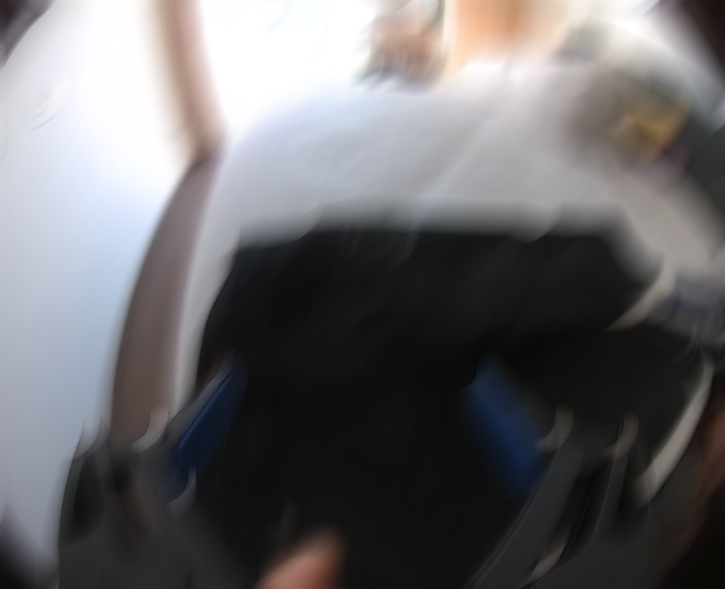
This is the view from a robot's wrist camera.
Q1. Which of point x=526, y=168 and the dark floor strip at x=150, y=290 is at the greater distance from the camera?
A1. dark floor strip at x=150, y=290

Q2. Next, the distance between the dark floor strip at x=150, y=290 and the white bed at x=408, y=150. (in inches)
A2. 54.3

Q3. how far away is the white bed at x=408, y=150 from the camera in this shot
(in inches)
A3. 19.2

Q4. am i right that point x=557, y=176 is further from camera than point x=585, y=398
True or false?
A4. true

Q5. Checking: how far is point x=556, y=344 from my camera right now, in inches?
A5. 9.1

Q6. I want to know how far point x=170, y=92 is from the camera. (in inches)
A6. 45.2

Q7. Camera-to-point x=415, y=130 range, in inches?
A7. 22.4

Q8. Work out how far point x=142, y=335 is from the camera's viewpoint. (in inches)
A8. 39.8

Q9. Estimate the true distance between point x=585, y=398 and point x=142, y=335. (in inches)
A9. 58.9

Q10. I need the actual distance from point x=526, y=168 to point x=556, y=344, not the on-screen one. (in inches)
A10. 17.5

